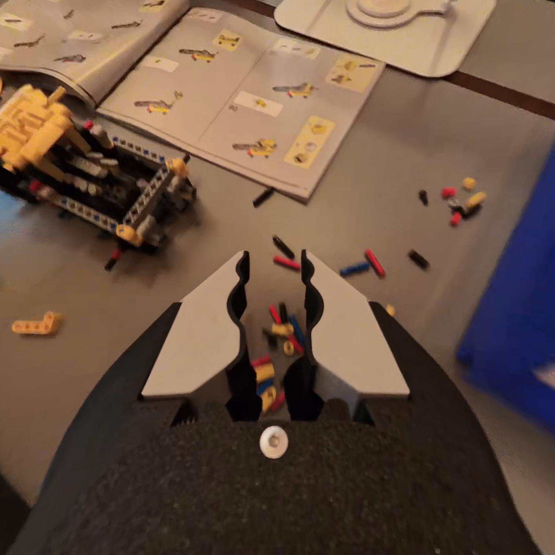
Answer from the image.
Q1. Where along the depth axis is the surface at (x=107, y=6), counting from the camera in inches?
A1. 12 in.

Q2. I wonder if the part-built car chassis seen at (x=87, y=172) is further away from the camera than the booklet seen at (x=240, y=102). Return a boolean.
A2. False

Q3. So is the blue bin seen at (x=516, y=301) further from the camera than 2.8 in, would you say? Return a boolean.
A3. True

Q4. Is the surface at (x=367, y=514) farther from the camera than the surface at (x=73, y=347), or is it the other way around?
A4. The surface at (x=73, y=347).

